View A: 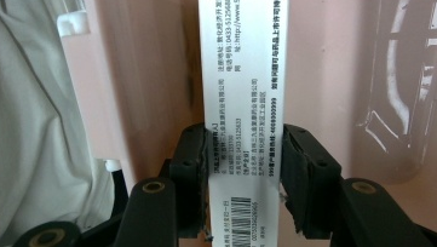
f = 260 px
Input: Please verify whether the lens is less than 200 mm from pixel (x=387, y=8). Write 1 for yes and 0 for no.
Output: 1
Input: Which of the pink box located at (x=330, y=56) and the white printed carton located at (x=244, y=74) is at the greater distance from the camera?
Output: That would be the pink box.
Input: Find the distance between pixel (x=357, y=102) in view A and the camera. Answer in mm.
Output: It's 178 mm away.
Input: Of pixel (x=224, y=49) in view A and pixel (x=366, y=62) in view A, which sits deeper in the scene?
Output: Pixel (x=366, y=62) in view A lies farther out.
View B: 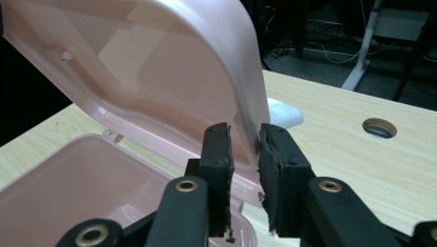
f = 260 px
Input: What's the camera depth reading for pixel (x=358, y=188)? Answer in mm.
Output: 339 mm.
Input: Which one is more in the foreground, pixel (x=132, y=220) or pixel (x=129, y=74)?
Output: The closer one is pixel (x=129, y=74).
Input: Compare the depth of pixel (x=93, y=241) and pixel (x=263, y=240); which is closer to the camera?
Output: I'd say pixel (x=93, y=241).
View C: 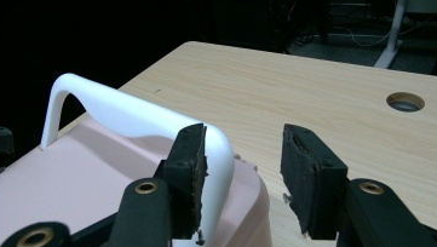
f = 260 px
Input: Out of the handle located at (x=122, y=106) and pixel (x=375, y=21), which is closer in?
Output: Pretty sure it's the handle located at (x=122, y=106).
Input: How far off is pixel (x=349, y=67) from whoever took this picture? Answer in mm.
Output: The depth is 498 mm.
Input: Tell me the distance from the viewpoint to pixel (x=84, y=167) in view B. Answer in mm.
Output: Approximately 288 mm.
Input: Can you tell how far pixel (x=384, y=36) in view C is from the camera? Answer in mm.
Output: The depth is 1689 mm.
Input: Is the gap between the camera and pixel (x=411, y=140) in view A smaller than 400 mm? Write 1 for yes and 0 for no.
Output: 1
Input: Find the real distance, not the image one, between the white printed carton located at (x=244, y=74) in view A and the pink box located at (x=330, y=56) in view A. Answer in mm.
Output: roughly 120 mm
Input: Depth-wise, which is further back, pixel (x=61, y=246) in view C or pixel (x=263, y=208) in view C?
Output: Farther: pixel (x=263, y=208) in view C
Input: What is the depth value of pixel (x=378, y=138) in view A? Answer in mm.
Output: Roughly 183 mm.
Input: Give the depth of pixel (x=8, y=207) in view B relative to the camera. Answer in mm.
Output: Looks like 238 mm.
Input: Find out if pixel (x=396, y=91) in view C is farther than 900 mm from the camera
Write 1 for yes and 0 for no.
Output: 0
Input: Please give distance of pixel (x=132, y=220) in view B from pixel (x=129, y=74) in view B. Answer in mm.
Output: About 206 mm, straight-line.
